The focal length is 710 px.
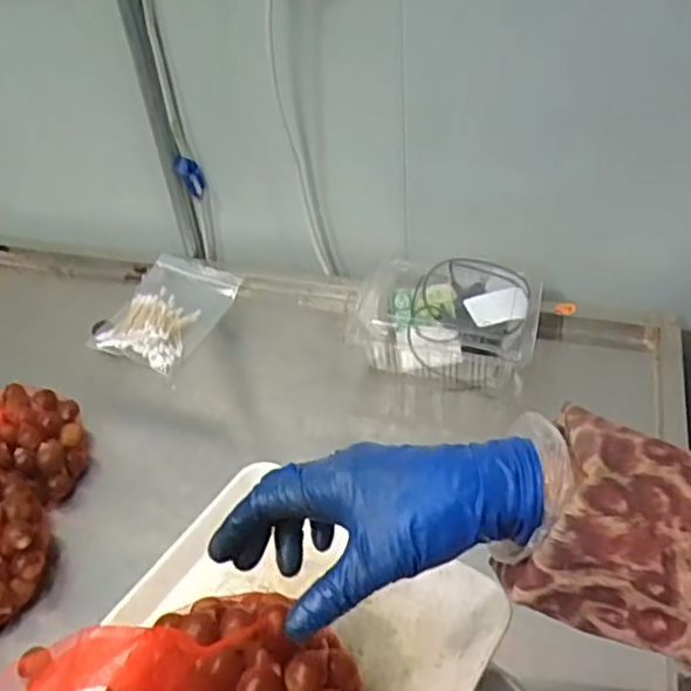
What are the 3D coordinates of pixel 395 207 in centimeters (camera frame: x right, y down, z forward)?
(5.0, -13.7, 70.6)

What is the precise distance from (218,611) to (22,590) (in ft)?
0.76

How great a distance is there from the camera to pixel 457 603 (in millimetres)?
440

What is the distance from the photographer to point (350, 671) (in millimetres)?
377

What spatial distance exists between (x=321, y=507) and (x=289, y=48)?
1.349 ft

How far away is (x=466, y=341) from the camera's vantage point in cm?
62.7

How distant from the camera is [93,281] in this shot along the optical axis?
839 mm

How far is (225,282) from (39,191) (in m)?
0.24

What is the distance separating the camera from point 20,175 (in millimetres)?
792

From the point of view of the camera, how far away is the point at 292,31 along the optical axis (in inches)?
22.65

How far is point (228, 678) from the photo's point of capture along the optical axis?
365mm

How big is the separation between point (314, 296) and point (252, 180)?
0.14 metres

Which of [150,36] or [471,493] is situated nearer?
[471,493]

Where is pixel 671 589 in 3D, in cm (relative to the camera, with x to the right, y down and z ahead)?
(13.7, 10.3, 29.8)

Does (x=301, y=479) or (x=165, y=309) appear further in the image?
(x=165, y=309)

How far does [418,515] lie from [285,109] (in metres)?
0.44

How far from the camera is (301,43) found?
0.58m

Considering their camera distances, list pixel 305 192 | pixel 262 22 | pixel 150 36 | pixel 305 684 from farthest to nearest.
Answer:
pixel 305 192, pixel 150 36, pixel 262 22, pixel 305 684

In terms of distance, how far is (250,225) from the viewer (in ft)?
2.54

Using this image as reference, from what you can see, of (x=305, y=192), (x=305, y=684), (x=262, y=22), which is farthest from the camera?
(x=305, y=192)

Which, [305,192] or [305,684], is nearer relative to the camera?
[305,684]

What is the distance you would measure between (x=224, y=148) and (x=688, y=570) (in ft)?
1.85

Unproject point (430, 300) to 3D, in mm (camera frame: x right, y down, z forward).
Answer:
(84, -44, 699)
